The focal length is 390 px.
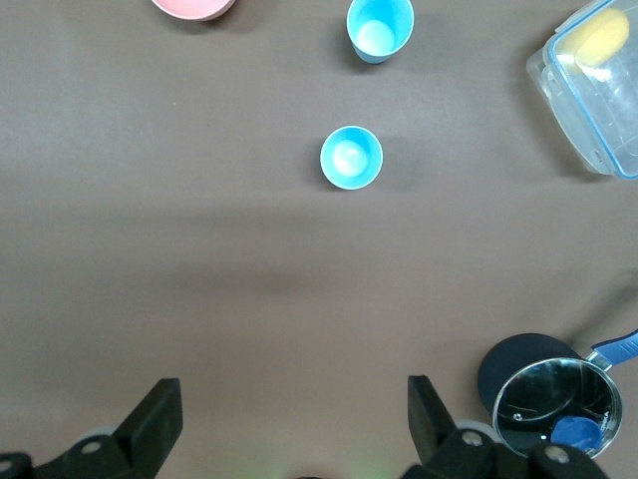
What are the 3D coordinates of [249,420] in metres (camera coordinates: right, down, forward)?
(-0.122, 0.304, 0.651)

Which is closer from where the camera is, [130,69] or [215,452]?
[130,69]

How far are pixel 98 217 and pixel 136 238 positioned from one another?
67 mm

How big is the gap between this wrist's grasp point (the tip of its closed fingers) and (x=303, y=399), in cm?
51.6

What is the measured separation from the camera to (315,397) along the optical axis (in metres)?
0.64

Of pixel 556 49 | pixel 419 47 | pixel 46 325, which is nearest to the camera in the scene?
pixel 556 49

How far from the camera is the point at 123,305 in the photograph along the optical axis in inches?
24.64

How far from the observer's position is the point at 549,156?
0.54m

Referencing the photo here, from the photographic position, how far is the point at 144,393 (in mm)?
655

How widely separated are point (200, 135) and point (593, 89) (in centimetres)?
51.9

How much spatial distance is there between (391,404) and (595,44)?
57.2 centimetres

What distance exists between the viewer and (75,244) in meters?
0.61

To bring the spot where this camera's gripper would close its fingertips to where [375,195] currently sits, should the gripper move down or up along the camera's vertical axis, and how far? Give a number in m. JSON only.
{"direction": "up", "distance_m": 0.127}

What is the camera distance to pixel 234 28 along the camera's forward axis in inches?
21.04

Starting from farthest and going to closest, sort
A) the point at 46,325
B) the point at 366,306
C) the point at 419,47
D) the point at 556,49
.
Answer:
the point at 46,325 → the point at 366,306 → the point at 419,47 → the point at 556,49

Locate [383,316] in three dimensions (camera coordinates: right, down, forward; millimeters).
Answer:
(96, 118, 603)

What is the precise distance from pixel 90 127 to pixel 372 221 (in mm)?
446

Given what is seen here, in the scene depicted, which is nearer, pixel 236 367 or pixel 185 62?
pixel 185 62

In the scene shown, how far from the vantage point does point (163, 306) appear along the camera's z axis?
24.47 inches

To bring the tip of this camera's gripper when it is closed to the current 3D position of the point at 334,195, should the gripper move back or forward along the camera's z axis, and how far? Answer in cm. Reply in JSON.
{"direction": "forward", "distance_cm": 40.8}

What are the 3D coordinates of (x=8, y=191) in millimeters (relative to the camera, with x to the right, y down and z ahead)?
(-491, -78, 599)

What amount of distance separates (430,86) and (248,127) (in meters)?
0.26

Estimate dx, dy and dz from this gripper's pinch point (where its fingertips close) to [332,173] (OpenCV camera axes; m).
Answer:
(0.026, -0.154, 0.374)

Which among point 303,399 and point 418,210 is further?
point 303,399

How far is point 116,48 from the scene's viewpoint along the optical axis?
1.806 ft

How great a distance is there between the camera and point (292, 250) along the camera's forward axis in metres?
0.59

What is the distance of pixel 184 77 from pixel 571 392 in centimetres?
69.2
